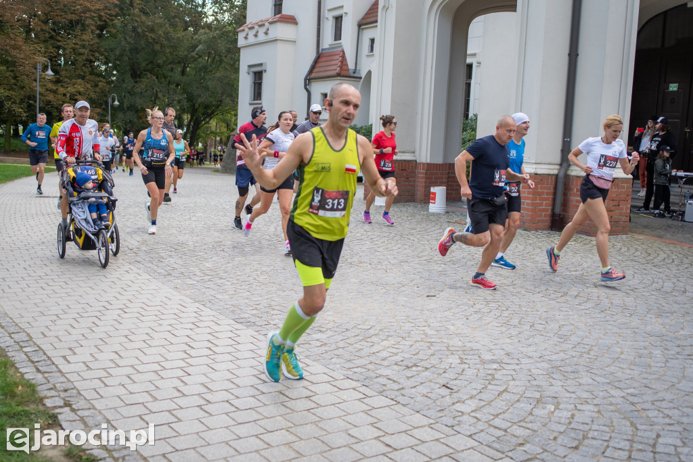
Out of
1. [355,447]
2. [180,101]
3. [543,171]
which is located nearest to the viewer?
[355,447]

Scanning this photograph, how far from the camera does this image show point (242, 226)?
12.1m

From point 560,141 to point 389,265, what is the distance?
5.74 meters

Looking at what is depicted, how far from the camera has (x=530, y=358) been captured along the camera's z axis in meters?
5.10

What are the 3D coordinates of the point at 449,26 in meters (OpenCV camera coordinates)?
(2.64, -5.23, 16.80)

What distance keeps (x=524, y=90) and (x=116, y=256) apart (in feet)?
27.5

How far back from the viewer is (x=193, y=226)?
12.1 meters

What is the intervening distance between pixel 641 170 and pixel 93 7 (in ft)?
124

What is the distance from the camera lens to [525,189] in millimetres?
12500

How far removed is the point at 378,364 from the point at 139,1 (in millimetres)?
45904

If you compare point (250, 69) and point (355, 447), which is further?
point (250, 69)

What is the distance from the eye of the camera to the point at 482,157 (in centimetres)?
743

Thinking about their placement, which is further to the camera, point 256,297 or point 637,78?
point 637,78

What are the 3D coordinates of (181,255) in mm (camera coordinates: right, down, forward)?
(-2308, 341, 9188)

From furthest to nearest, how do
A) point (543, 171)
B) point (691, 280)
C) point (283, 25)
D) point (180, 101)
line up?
point (180, 101) > point (283, 25) > point (543, 171) > point (691, 280)

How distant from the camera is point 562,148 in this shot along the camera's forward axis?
12.7m

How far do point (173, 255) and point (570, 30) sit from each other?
8625 mm

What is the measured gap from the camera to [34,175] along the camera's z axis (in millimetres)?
25062

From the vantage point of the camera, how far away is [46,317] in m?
5.75

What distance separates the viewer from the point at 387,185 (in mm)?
4414

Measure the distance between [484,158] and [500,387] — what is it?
140 inches

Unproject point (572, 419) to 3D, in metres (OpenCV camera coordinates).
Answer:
(1.38, 1.15, 4.00)

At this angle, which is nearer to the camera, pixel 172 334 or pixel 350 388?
pixel 350 388
